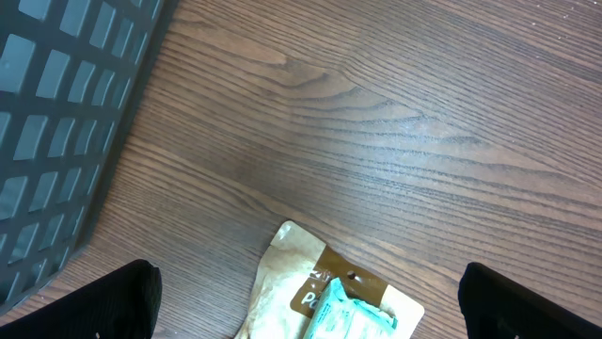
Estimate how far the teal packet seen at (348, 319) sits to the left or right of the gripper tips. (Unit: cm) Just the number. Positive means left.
-4

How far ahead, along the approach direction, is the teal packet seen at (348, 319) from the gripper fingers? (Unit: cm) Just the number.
10

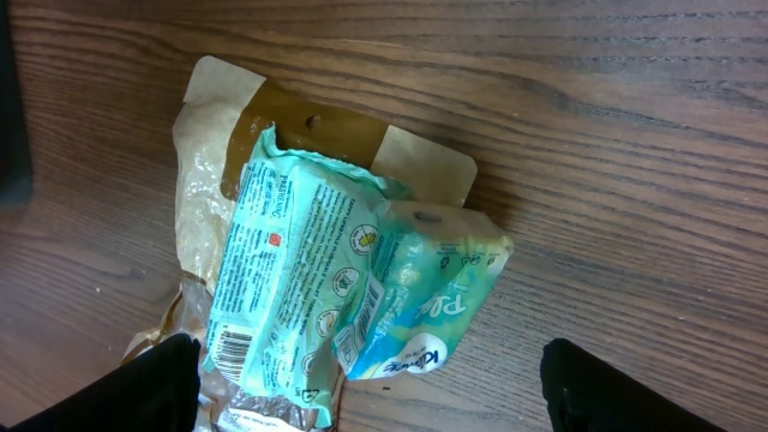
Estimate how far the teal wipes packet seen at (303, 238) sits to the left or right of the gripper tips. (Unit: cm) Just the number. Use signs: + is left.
+3

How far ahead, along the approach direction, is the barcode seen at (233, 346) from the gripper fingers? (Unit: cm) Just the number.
6

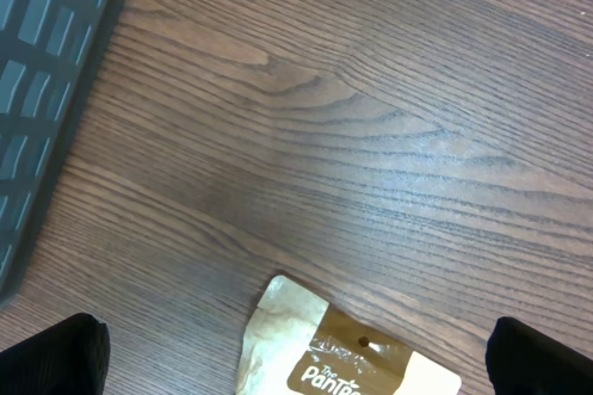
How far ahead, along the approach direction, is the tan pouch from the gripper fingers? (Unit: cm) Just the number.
12

